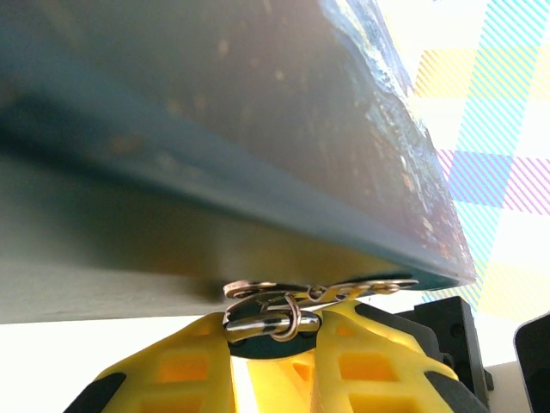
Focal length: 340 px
Q1. Of the spot at (x=415, y=339) and the spot at (x=358, y=335), which one is farther from the camera?
A1. the spot at (x=415, y=339)

Q2. Estimate the distance between the camera and the spot at (x=342, y=344). Give it in cm.
A2. approx. 7.2 cm

Q3. how far away is the spot at (x=95, y=358) from the camera in this shot
Give it in cm.
A3. approx. 15.8 cm

